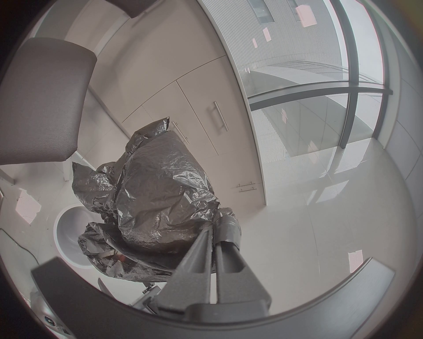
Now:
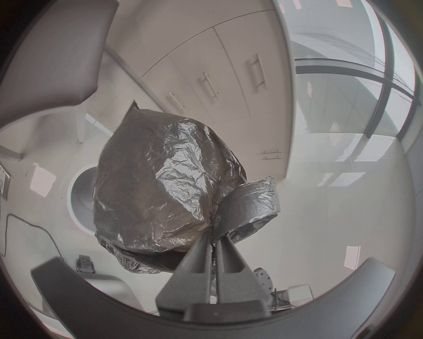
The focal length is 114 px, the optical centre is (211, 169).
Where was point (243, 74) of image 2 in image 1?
[205, 120]
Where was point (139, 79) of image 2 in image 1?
[120, 123]
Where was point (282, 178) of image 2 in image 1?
[262, 206]
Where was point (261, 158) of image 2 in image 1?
[237, 190]
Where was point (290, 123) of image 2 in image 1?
[255, 156]
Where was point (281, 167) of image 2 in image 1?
[259, 196]
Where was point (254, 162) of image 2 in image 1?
[231, 195]
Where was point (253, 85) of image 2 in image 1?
[215, 129]
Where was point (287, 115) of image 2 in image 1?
[251, 149]
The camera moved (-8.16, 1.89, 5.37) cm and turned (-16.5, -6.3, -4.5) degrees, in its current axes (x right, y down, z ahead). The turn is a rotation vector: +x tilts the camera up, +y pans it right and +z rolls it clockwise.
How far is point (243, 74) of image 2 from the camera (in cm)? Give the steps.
In image 1: (205, 120)
Lens distortion: too large to triangulate
Estimated depth ≈ 37.6 cm
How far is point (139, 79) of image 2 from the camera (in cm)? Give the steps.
In image 1: (120, 123)
Lens distortion: too large to triangulate
Estimated depth ≈ 51.3 cm
